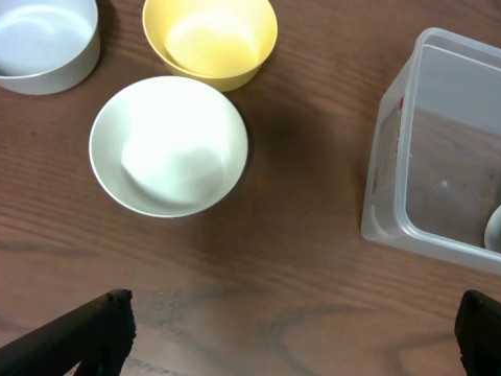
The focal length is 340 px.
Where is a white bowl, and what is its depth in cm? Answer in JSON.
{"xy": [168, 144], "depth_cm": 30.9}
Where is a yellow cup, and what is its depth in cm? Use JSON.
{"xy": [210, 36], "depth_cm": 35.1}
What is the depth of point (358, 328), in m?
0.305
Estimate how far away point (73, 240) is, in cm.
27.6
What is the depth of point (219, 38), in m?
0.353
